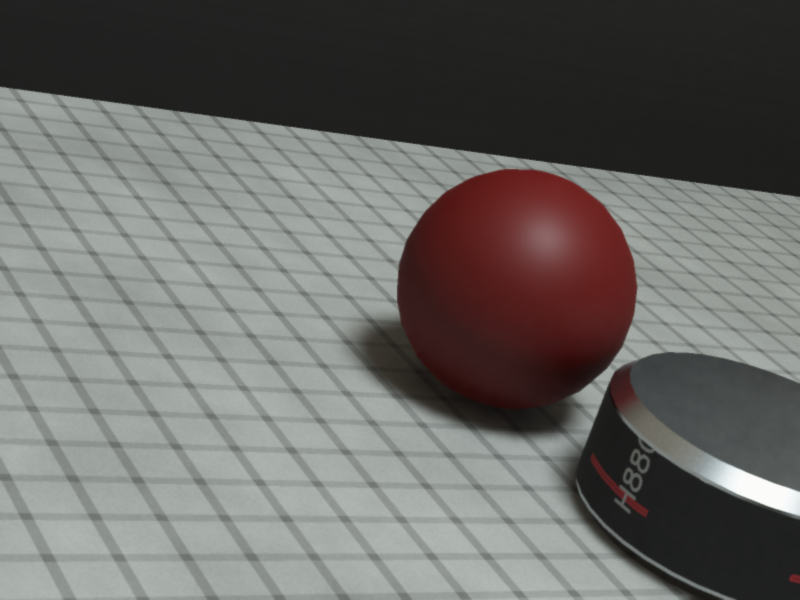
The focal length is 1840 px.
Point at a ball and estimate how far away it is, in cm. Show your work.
Location: (516, 288)
Edge pixels: (397, 289), (636, 289)
Size in the image = 636 − 397 = 239 px
Real size ≈ 6.5 cm
Distance = focal length × real size / size in the image = 1840 × 6.5 / 239 = 50.0 cm
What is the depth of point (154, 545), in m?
0.394
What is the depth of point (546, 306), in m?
0.479
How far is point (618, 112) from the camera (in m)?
0.901
